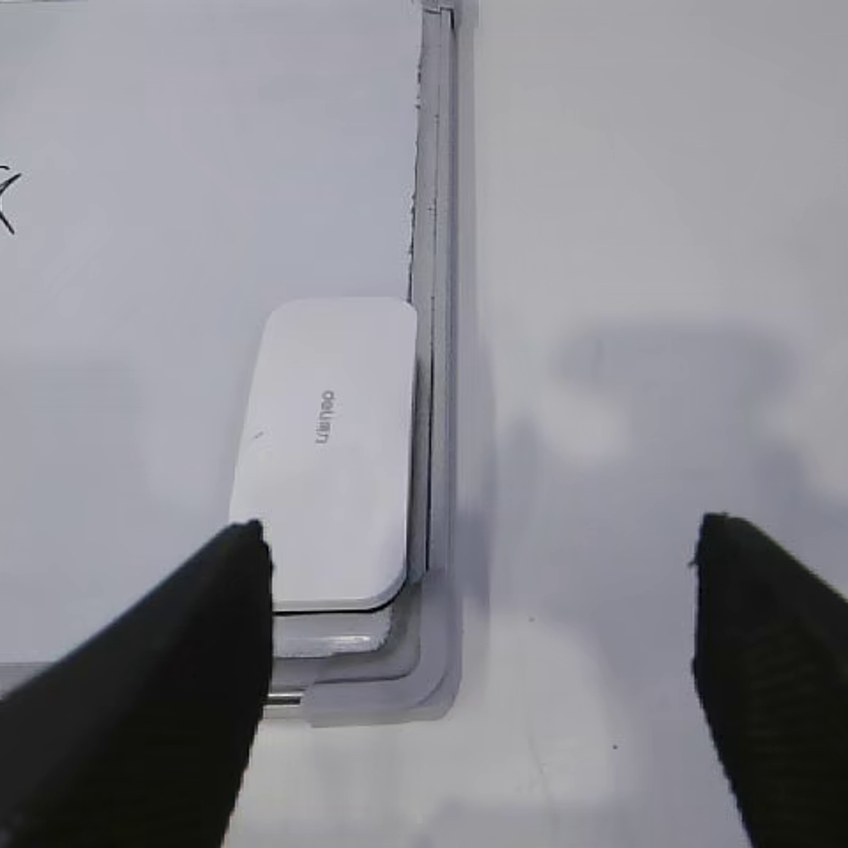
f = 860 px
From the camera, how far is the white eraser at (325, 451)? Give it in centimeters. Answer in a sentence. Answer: In this image, the depth of the white eraser at (325, 451) is roughly 30.8 centimetres.
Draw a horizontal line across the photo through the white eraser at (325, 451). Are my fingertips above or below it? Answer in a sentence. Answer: The fingertips appear below the white eraser at (325, 451) in the photo.
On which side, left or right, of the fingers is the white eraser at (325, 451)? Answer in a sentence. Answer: To line up with the white eraser at (325, 451), the gripper must shift left.
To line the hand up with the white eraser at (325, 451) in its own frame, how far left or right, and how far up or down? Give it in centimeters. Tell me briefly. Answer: You'd move 5.2 centimetres left and 7.3 centimetres down.
